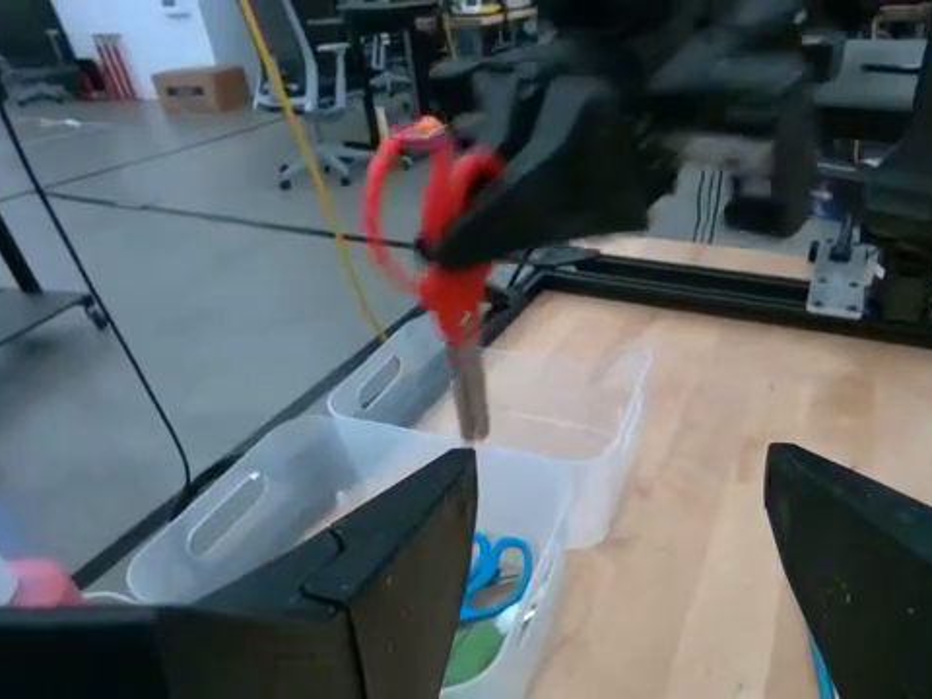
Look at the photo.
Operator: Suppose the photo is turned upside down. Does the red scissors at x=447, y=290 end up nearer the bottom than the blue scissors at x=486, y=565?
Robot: yes
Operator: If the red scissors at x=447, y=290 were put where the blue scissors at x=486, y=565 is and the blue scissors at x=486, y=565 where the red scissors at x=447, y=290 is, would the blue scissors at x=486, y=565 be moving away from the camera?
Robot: no
